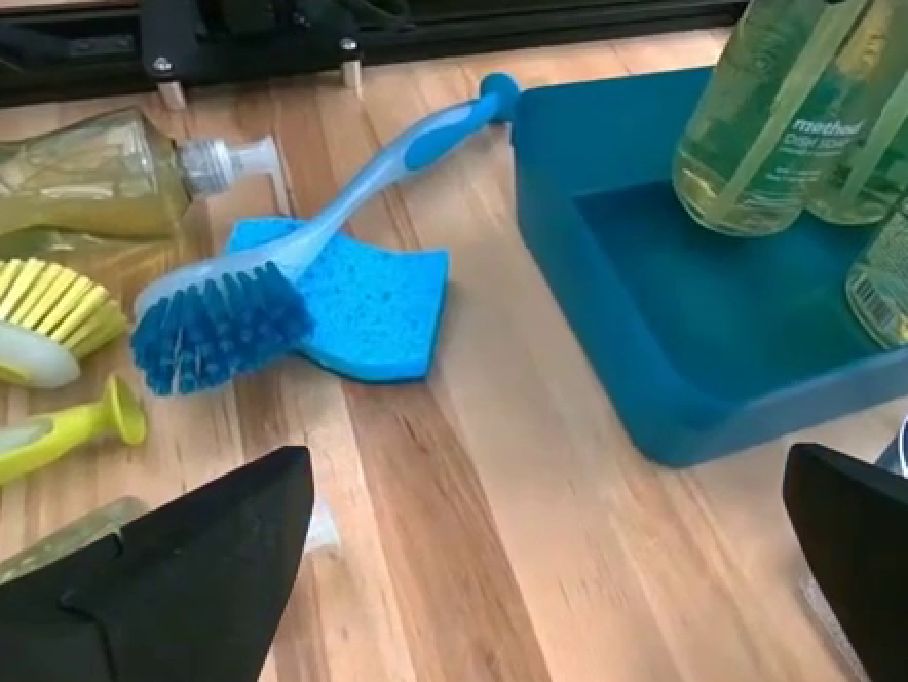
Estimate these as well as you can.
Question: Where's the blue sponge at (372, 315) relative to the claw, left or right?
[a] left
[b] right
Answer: a

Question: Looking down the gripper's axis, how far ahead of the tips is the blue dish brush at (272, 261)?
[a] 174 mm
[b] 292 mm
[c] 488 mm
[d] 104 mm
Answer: a

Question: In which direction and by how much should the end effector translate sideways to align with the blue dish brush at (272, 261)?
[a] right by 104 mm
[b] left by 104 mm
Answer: b

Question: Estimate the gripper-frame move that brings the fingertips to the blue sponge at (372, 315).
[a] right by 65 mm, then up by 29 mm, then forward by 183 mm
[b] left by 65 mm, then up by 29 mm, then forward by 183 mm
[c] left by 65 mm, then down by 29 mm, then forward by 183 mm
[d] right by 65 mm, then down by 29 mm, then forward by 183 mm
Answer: c

